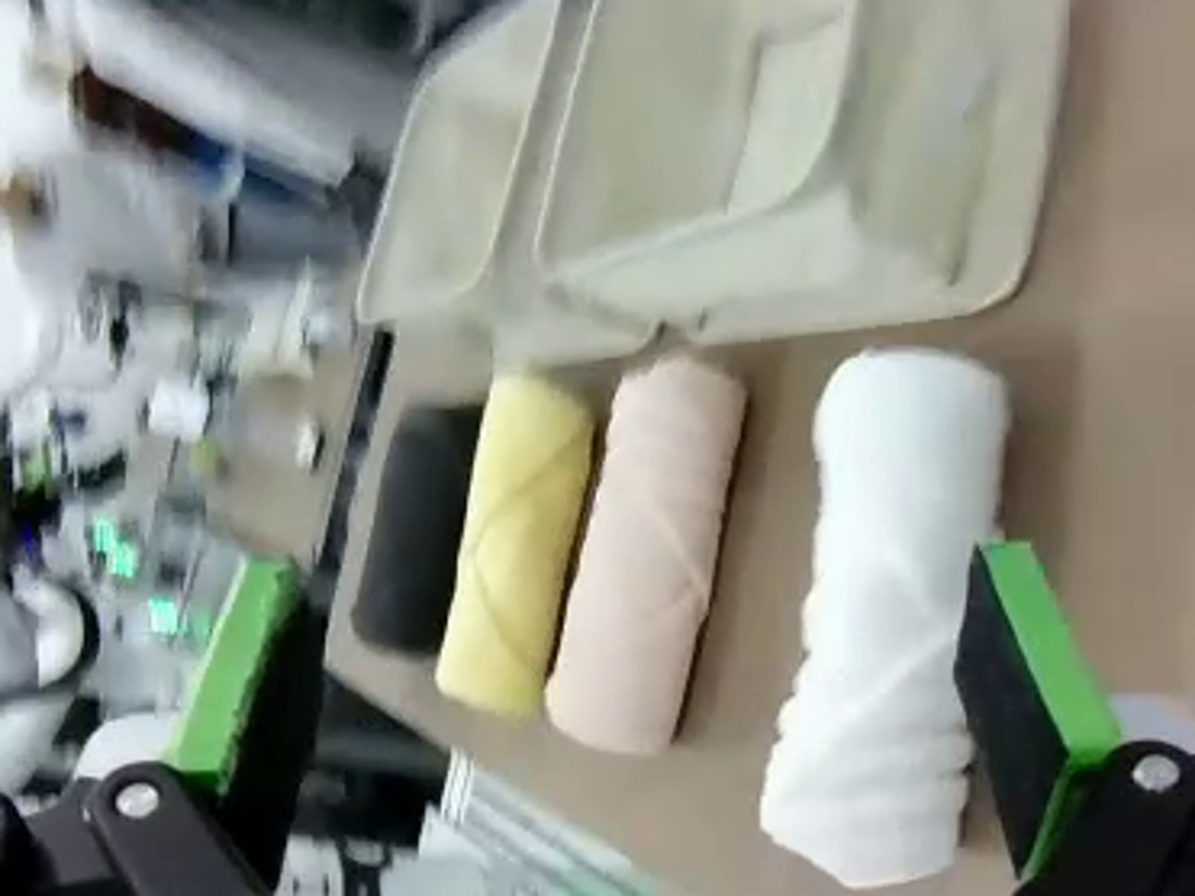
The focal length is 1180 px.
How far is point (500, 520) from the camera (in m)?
0.759
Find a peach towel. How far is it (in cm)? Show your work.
Pixel: (649, 546)
Edge pixels: (605, 748), (694, 355)
Size in the image = √((694 - 605)² + (748 - 355)²) = 403 px
Real size ≈ 21.9 cm
Depth = focal length × real size / size in the image = 1180 × 21.9 / 403 = 64.1 cm
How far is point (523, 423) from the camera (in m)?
0.774
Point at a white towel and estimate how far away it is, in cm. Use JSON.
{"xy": [903, 578], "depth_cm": 43.4}
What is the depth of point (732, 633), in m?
0.617
